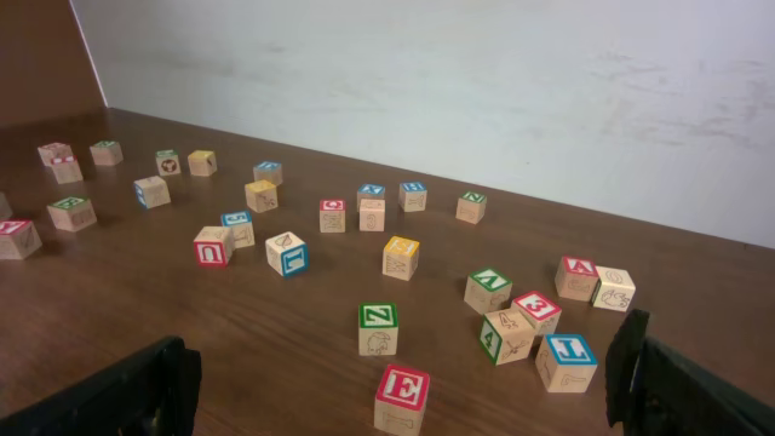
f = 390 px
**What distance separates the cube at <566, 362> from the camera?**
Roughly 11.1 in

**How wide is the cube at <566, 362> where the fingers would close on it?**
Roughly 1.7 in

